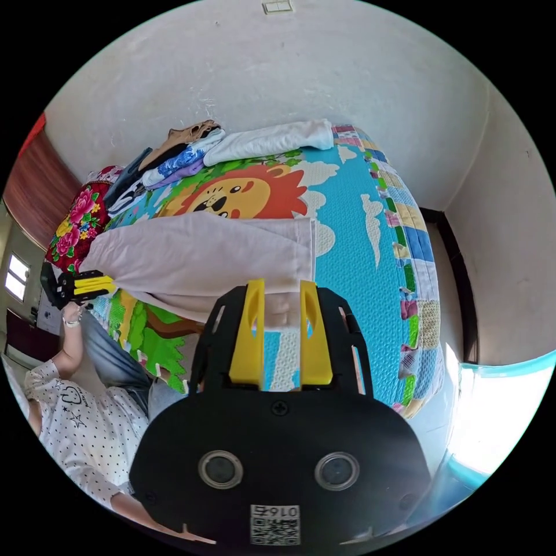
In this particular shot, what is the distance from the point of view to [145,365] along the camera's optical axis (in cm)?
30.9

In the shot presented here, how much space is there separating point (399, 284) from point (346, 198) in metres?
0.246

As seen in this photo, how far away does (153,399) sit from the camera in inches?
11.35

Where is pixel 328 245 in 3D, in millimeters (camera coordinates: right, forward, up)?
(98, 318, 77)

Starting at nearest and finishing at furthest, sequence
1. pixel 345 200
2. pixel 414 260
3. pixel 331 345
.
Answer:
1. pixel 331 345
2. pixel 414 260
3. pixel 345 200

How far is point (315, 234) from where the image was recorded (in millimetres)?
326

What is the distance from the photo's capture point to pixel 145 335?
33.4 centimetres

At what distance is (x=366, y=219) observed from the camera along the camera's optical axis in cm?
32.5

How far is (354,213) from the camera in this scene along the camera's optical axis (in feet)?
1.107

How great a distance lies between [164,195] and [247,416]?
3.283 ft

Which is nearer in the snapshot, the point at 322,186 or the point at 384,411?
the point at 384,411

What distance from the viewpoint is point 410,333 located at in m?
0.219

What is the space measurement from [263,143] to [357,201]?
0.456m

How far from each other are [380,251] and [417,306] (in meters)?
0.133

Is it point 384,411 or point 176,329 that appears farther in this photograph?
point 176,329

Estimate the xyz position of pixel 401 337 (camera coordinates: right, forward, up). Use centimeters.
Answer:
(20.5, 22.2, -9.0)

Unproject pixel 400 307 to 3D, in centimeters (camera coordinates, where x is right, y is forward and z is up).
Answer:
(21.2, 24.1, -4.2)

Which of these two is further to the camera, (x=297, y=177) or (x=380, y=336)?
(x=297, y=177)

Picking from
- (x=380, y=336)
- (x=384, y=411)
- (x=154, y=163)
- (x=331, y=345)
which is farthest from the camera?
(x=154, y=163)

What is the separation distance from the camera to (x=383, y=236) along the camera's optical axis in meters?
0.299

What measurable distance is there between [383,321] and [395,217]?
25.3 cm

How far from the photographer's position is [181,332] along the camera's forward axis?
31.0 cm

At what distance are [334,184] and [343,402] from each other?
48.8cm
